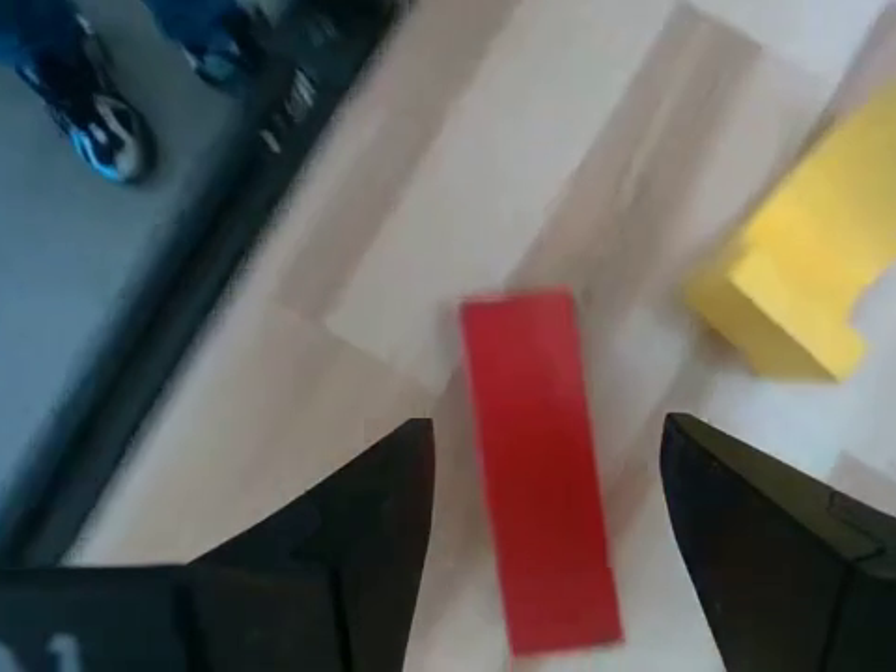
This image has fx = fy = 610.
(1) For someone standing across from the camera and looking straight back at it, is the red brick seen at 538,475 to the right or left of the yellow arch block seen at 857,206?
Solution: Right.
(2) Turn the picture a quarter turn clockwise: would the red brick seen at 538,475 be above or below the yellow arch block seen at 857,206?
Solution: Above.
